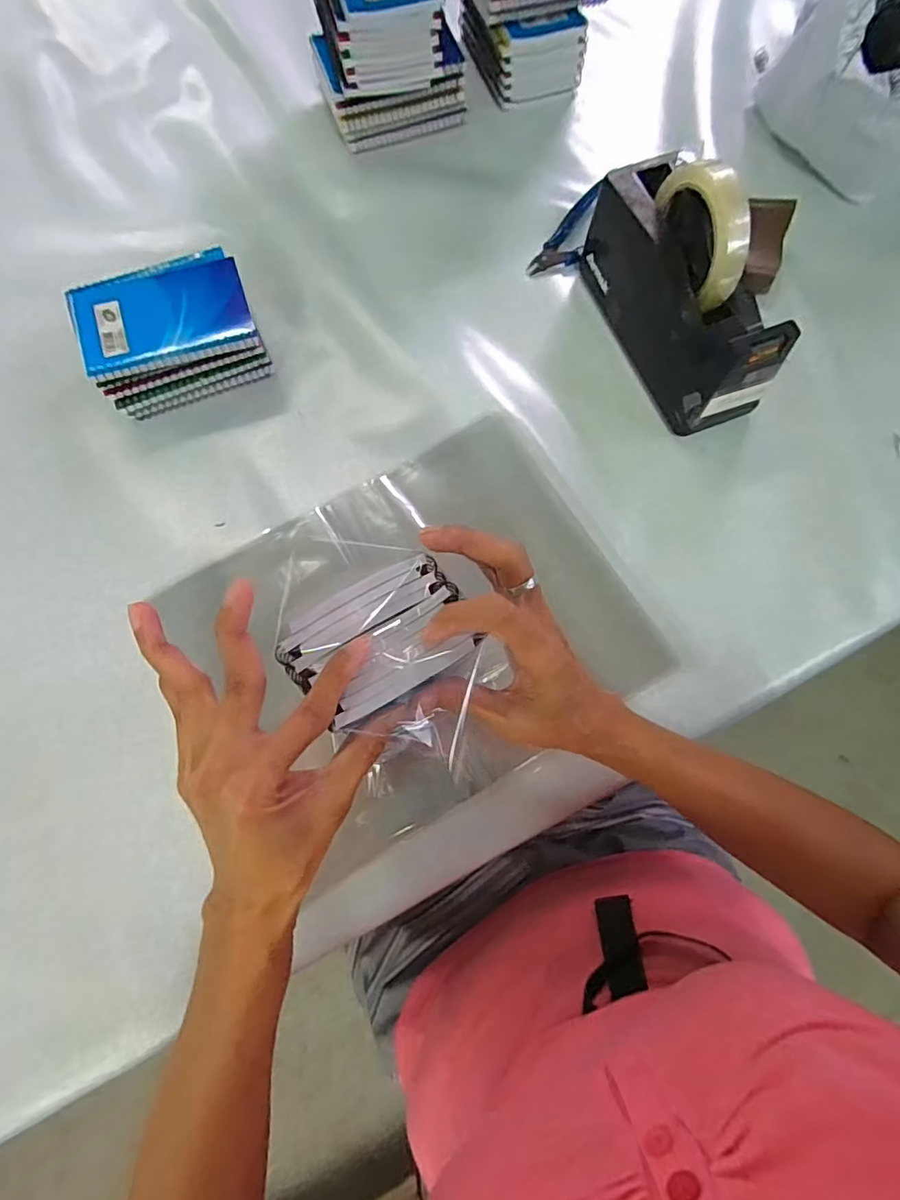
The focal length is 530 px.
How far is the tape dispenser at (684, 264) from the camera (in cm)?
42.2
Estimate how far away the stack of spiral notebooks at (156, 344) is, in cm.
44.2
